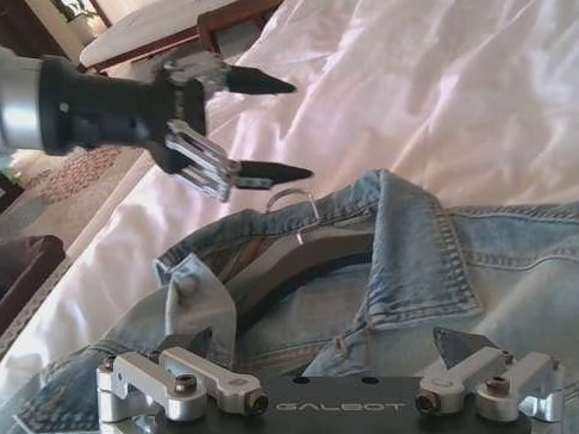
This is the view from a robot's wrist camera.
- Need depth of the point at (381, 132) from the camera.
Options: 119 centimetres | 57 centimetres
- 57 centimetres
- Tell me the distance between the camera and the point at (199, 304).
Options: 69 centimetres | 41 centimetres
- 41 centimetres
- Measured from the camera, is the point at (186, 36) farther than the point at (430, 285)?
Options: Yes | No
- Yes
- Estimate how far from the lens the point at (359, 278) is.
Options: 41 centimetres | 19 centimetres
- 41 centimetres
- Find out if the point at (104, 84) is farther than 14 centimetres from the camera
Options: No | Yes
- Yes
- Checking: how far is the point at (85, 285) from my camera right now?
Options: 54 centimetres | 15 centimetres | 29 centimetres | 102 centimetres
- 54 centimetres
